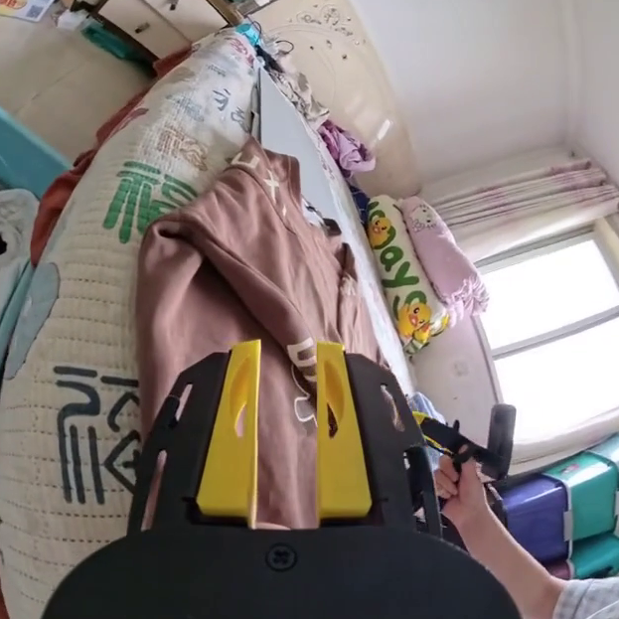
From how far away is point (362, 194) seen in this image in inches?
75.97

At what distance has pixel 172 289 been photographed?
17.4 centimetres

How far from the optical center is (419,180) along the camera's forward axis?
2428 millimetres

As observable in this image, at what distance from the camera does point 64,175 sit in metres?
0.275

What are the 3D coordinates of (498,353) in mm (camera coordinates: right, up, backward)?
(1474, -303, -1883)

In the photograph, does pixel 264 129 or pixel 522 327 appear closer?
pixel 264 129

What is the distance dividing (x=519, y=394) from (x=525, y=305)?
0.729m

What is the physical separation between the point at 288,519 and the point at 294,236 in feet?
1.148

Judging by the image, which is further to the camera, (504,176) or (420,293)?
(504,176)

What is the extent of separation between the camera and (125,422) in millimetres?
126

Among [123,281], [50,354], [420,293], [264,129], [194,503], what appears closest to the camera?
[194,503]

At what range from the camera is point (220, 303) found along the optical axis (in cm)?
22.4

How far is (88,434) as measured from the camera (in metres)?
0.109

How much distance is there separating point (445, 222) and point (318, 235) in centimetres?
203.8

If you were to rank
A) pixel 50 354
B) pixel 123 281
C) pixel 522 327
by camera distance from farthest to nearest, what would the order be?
pixel 522 327
pixel 123 281
pixel 50 354

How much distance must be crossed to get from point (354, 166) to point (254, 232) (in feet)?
5.751

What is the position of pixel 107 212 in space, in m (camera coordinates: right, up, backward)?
(-0.158, 0.082, -0.181)

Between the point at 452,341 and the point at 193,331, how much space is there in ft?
6.832

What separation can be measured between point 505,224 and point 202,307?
2.474m

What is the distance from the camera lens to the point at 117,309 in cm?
15.4

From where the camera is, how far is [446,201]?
86.07 inches

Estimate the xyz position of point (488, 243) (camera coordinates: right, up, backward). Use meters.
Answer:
(1.414, 0.541, -1.948)

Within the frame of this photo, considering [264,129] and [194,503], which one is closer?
[194,503]
